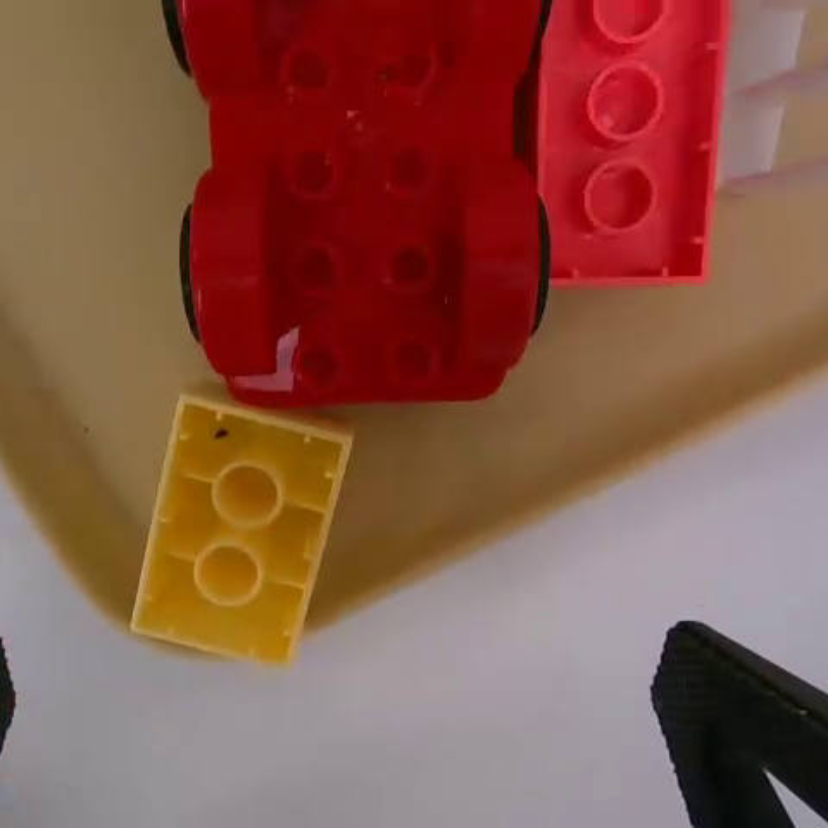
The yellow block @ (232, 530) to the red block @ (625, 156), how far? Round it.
10 centimetres
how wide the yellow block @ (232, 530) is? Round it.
3 centimetres
